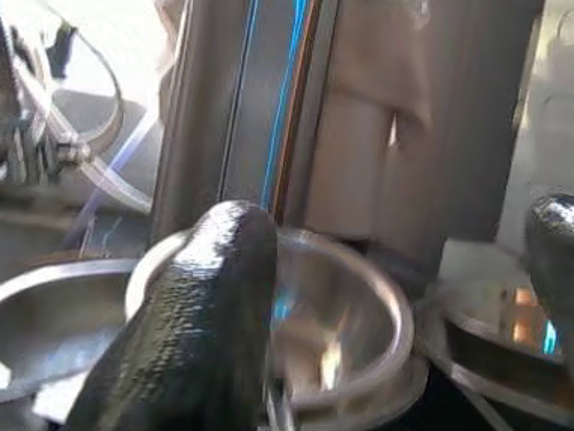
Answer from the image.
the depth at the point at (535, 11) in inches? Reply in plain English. The distance between the camera and the point at (535, 11) comes out to 24.3 in.
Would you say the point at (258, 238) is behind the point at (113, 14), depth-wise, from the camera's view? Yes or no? no
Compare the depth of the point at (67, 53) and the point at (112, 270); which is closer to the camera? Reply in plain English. Between the point at (112, 270) and the point at (67, 53), the nearer to the camera turns out to be the point at (112, 270).
